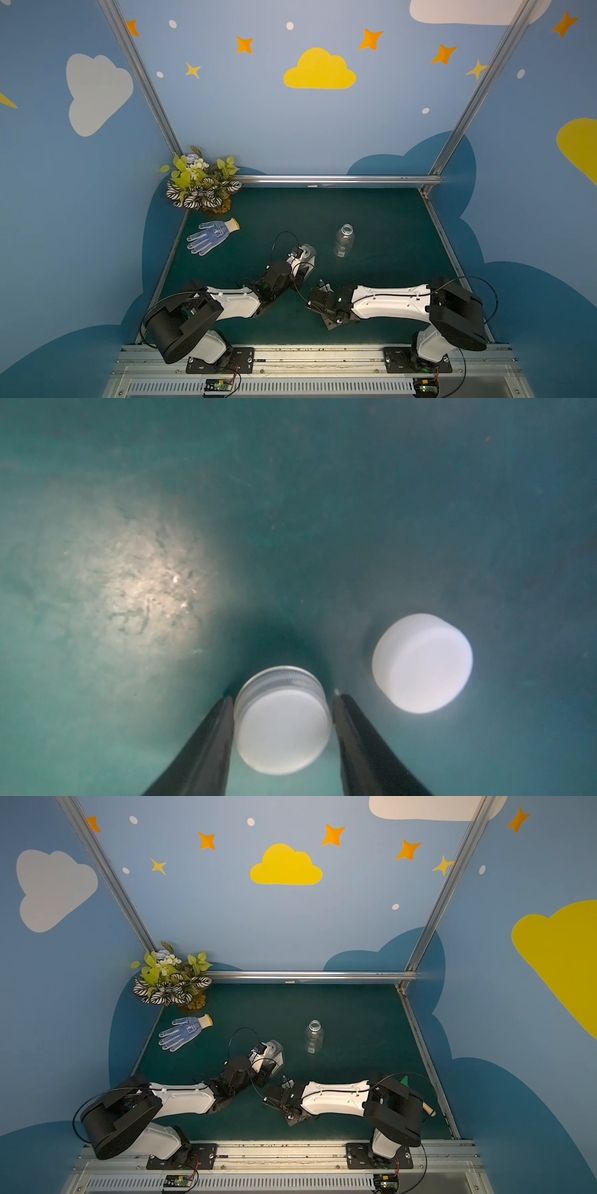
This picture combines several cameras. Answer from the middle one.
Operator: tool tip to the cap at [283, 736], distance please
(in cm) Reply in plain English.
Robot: Measured at the fingertips, my distance to the cap at [283, 736] is 1.2 centimeters.
